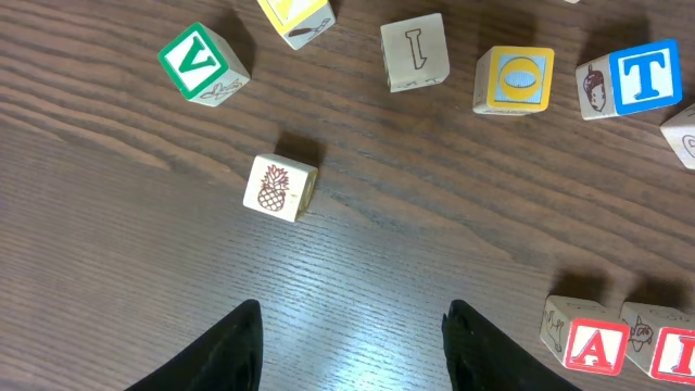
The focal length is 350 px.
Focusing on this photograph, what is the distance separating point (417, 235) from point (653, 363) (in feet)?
0.453

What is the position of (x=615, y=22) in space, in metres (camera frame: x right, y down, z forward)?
(0.144, -0.094, 0.190)

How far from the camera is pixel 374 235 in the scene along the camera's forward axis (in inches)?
8.62

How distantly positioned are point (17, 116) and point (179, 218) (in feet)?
0.418

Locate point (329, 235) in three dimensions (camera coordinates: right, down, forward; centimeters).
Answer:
(-1.3, 2.5, 22.2)

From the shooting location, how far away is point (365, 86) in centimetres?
20.7

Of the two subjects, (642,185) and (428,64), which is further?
(642,185)

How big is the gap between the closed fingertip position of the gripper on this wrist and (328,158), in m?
0.133

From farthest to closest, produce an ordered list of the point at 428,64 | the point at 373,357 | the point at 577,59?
the point at 373,357 > the point at 577,59 > the point at 428,64

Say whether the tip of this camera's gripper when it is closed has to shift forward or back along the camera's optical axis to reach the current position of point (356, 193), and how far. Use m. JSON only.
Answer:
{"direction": "forward", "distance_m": 0.121}

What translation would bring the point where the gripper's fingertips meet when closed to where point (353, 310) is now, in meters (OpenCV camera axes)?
(0.003, 0.040, 0.132)

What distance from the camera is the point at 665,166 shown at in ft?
0.648

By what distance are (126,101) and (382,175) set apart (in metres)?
0.169

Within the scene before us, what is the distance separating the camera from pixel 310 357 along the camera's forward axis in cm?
23.4

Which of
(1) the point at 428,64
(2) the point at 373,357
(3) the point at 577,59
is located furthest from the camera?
(2) the point at 373,357

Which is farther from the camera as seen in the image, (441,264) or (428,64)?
(441,264)

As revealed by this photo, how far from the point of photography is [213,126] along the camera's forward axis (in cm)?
21.9

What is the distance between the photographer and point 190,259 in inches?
9.17

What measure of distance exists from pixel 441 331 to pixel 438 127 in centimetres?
12.8

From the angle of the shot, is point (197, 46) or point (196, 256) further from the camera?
point (196, 256)

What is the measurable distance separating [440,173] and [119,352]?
0.253m

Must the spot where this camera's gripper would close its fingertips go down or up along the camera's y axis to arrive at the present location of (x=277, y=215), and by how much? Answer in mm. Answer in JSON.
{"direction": "up", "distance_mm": 23}

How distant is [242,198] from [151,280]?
88mm

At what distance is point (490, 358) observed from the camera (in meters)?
0.066

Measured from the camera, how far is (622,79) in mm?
166

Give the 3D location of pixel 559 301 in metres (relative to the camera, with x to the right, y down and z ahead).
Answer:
(0.124, 0.062, 0.206)

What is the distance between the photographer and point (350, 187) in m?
0.216
